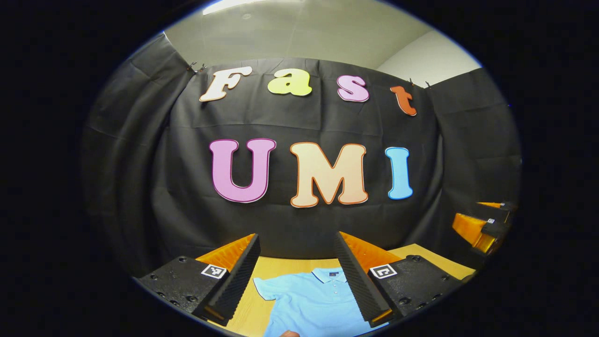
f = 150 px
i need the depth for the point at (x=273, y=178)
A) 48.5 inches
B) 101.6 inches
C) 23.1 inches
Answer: C
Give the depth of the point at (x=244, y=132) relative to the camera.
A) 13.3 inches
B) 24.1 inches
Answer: B
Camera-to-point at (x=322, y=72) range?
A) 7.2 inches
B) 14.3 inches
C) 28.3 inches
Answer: C
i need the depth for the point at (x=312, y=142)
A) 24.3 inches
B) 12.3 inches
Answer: A
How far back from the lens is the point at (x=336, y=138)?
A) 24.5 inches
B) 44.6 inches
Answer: A
